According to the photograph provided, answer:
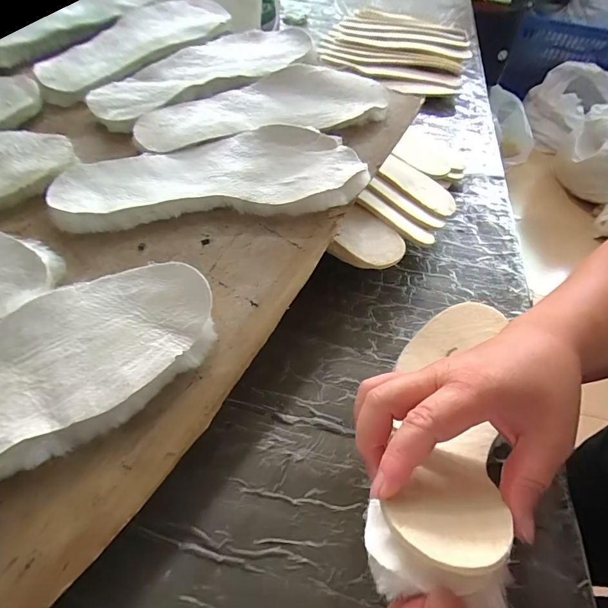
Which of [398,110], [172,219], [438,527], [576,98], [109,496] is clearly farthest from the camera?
[576,98]

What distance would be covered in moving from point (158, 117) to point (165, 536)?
356mm

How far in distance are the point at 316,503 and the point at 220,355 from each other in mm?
126

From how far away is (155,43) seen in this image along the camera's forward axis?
1.485 feet

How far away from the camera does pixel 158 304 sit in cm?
27.2

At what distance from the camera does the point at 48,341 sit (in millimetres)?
250

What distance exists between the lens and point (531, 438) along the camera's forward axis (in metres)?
0.205

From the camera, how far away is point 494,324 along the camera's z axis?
1.185ft

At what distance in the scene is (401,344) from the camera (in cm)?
37.4

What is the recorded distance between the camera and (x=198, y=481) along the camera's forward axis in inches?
11.10

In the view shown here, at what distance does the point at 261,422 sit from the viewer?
0.315 metres

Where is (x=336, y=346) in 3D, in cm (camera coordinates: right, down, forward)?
(3.1, 4.0, 36.9)

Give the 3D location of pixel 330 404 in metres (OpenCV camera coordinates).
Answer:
(0.022, 0.085, 0.329)

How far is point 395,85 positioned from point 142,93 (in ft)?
1.631

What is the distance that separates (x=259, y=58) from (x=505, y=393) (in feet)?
1.426

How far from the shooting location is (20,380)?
236 millimetres

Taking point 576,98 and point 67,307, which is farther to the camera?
point 576,98

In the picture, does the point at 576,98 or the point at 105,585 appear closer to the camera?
the point at 105,585

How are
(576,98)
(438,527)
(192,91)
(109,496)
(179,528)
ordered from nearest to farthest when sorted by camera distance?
1. (438,527)
2. (109,496)
3. (179,528)
4. (192,91)
5. (576,98)

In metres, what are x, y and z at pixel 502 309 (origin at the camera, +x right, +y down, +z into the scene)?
(0.208, 0.006, 0.410)

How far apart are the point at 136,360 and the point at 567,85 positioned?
113.19 inches

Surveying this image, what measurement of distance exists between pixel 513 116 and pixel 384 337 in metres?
2.284
